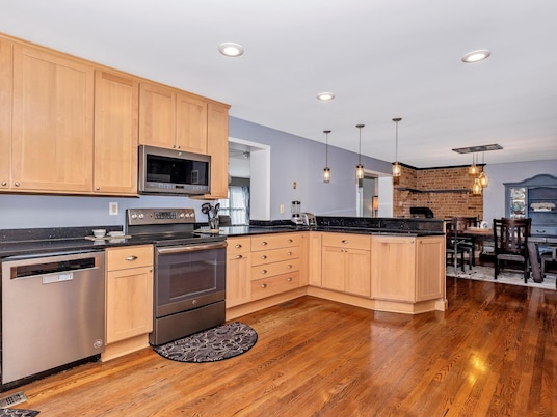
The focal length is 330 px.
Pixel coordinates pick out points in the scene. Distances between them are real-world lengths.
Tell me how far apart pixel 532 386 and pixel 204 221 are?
10.5 feet

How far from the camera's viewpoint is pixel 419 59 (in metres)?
2.69

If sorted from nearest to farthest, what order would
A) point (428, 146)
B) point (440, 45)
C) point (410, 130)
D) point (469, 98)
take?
point (440, 45) < point (469, 98) < point (410, 130) < point (428, 146)

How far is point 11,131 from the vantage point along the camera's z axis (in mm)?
2242

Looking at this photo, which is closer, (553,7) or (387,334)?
(553,7)

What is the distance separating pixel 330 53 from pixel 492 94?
2007 mm

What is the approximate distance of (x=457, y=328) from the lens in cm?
333

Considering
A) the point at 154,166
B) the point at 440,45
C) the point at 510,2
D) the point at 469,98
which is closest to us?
the point at 510,2

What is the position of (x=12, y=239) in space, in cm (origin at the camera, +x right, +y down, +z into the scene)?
(-202, 23, 243)

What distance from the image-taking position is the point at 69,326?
2.21m

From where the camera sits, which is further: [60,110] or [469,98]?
[469,98]

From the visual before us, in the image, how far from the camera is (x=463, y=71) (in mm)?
2917

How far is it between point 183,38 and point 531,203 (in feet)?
29.1

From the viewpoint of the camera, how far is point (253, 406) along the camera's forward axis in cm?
195

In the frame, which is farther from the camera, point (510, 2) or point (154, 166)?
point (154, 166)

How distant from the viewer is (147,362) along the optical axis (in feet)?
8.06

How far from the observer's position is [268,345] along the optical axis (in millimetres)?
2798

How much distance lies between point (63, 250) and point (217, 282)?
140cm

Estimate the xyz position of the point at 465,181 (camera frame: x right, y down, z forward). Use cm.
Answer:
(482, -70, 882)

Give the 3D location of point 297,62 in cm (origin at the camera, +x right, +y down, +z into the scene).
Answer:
(15, -118, 273)

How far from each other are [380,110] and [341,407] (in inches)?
128

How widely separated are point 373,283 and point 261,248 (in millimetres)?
1367

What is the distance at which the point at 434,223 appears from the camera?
4.06 m
